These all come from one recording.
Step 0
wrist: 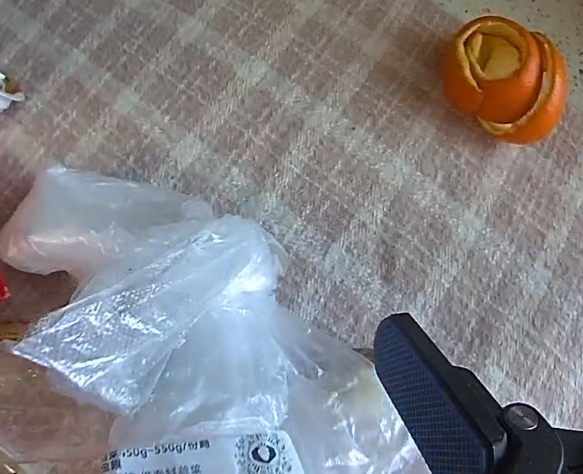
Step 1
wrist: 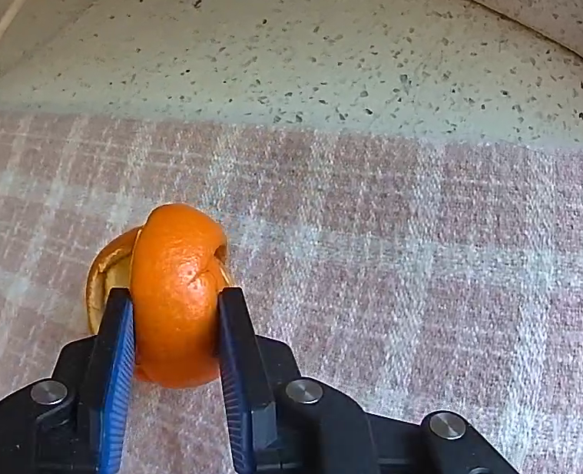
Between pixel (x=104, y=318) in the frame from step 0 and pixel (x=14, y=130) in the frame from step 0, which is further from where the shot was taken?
Pixel (x=14, y=130) in the frame from step 0 is further.
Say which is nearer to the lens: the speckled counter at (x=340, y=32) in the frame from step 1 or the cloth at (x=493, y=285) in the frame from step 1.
Going with the cloth.
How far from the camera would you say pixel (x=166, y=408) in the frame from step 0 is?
I'd say 0.118 metres.
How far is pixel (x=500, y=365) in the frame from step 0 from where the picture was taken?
About 0.176 metres from the camera.
